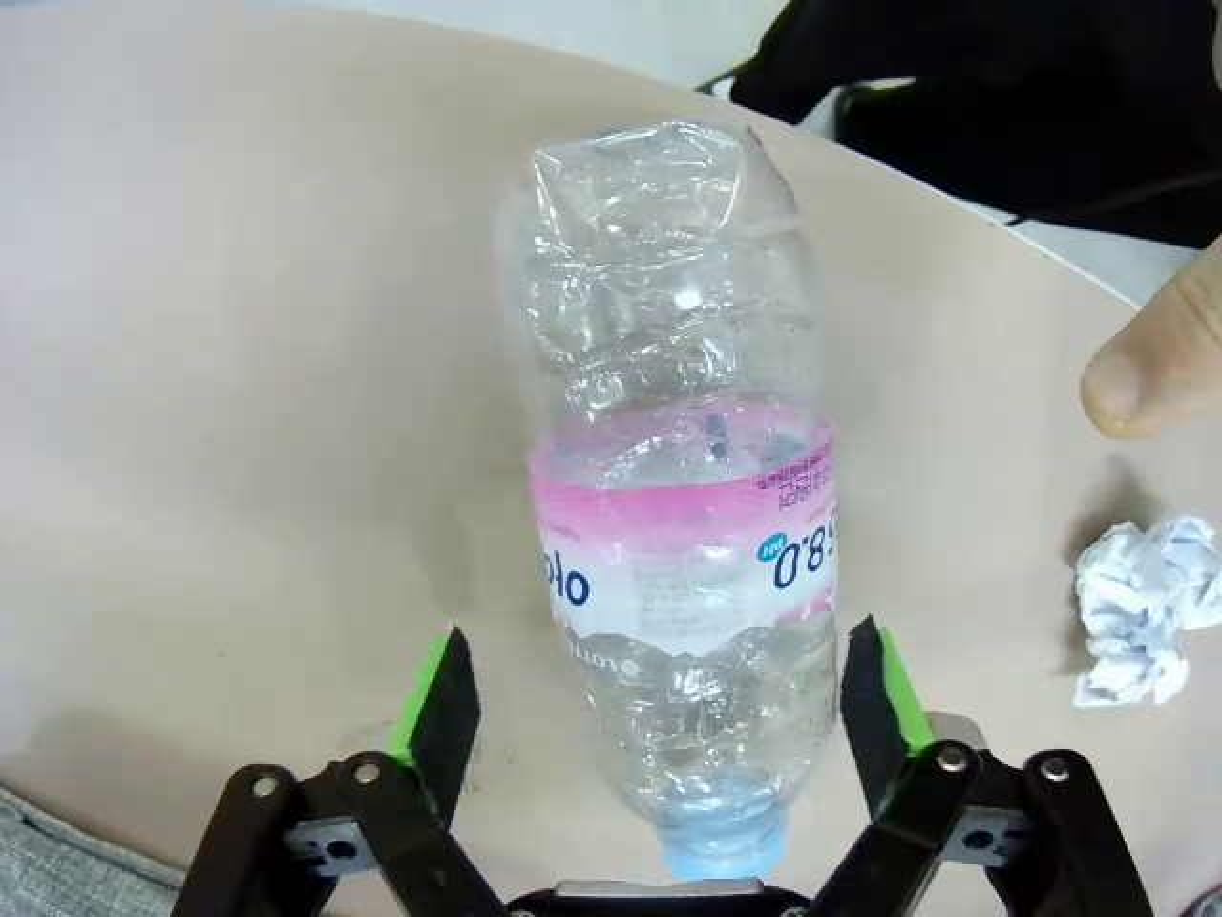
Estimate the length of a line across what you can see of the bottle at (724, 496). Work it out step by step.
Actual size ~ 5.1 cm
Edge pixels: (539, 524), (833, 480)
Size in pixels = sqrt((833 - 539)**2 + (524 - 480)**2) = 297 px
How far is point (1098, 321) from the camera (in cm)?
15.3
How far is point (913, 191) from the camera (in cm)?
13.9
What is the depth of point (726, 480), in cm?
10.4
